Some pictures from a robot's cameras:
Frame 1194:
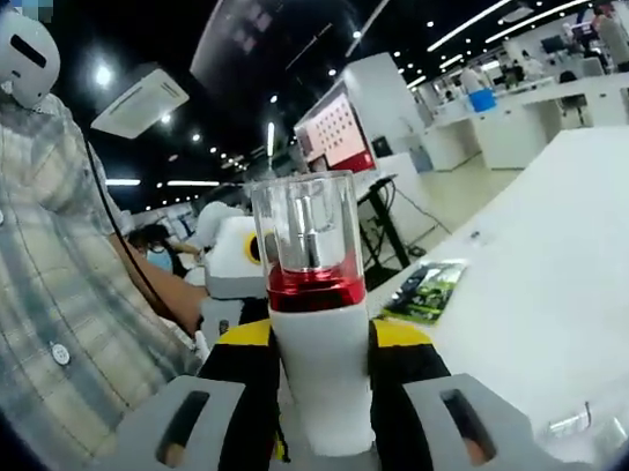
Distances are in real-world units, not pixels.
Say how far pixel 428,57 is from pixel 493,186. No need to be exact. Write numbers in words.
four hundred thirteen centimetres
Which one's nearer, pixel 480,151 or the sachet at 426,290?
the sachet at 426,290
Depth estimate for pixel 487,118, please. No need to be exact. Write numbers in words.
one hundred ninety-five centimetres
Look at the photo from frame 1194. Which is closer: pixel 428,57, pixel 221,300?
pixel 221,300
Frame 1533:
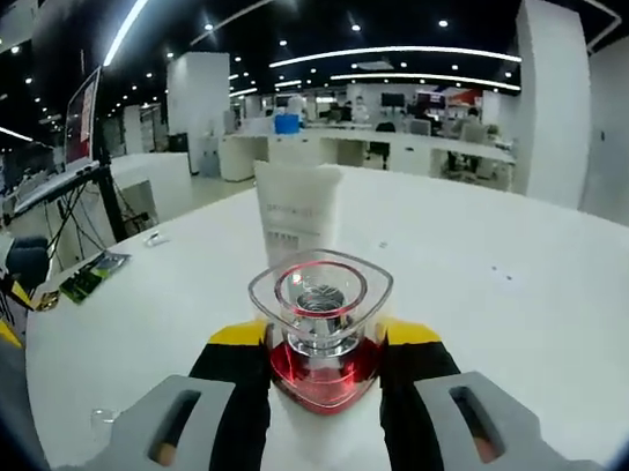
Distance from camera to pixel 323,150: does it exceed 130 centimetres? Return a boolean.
true
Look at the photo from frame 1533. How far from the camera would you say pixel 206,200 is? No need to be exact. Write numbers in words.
two hundred ninety-four centimetres
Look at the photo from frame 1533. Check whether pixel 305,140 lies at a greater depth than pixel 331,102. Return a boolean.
false
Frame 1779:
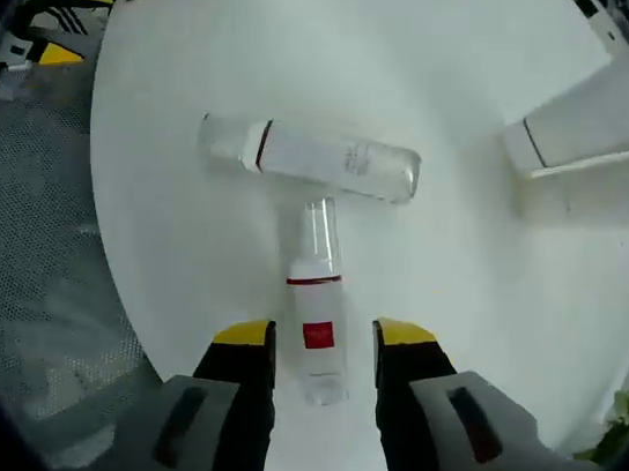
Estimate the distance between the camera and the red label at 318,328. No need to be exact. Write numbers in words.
eleven centimetres
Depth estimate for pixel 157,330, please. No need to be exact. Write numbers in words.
fifteen centimetres
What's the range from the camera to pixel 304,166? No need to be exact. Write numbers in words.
twelve centimetres
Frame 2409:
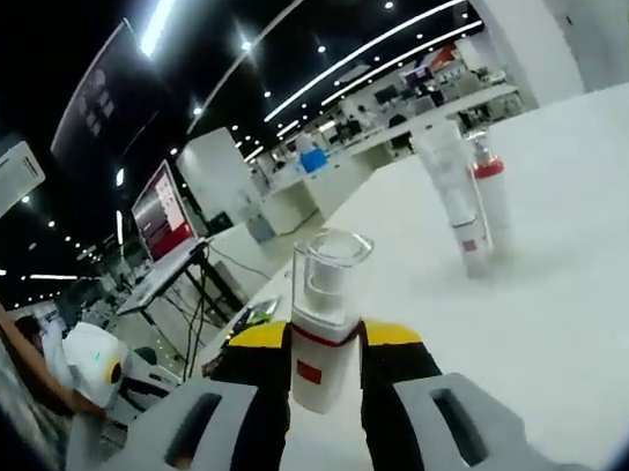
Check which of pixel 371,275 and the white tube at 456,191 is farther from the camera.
pixel 371,275
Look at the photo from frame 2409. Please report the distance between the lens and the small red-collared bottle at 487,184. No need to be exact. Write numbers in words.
twenty-one centimetres
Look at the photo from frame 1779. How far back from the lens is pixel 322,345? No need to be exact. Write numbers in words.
eleven centimetres
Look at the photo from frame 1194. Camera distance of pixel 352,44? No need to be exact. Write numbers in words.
three hundred thirty centimetres
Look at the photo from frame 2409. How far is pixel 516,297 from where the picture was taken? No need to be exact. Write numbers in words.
nineteen centimetres
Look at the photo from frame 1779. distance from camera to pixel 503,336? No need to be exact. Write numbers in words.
fourteen centimetres
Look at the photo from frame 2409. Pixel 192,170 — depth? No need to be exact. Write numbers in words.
four hundred forty-nine centimetres
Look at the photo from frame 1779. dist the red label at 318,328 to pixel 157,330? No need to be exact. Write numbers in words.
thirteen centimetres
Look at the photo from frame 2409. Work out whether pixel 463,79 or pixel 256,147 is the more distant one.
pixel 256,147
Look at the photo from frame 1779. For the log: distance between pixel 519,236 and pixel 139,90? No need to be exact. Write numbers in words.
thirty-three centimetres
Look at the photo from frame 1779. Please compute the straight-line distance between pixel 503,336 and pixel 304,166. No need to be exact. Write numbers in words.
twenty centimetres
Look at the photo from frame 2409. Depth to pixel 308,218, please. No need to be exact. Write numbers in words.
four hundred eleven centimetres
